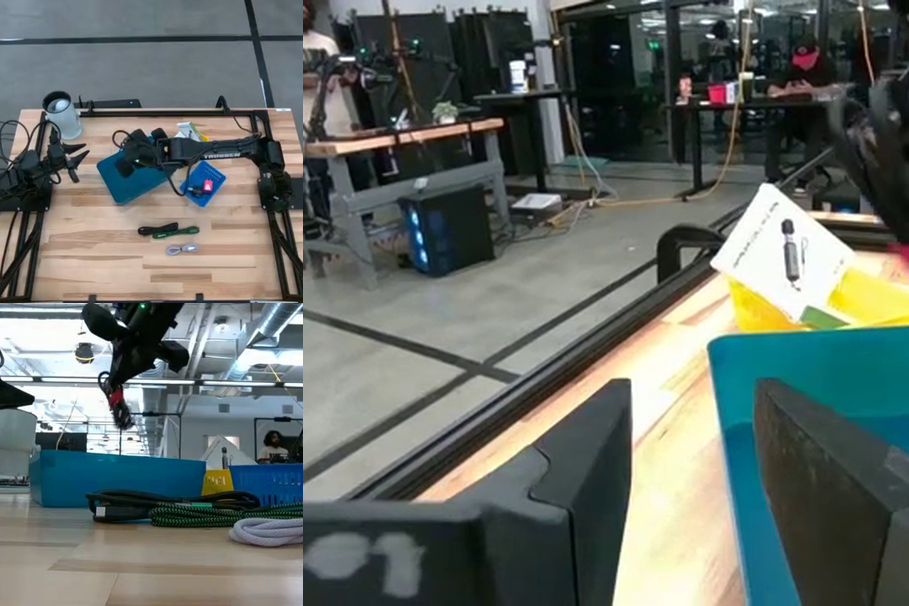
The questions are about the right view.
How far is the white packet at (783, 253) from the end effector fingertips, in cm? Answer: around 40 centimetres
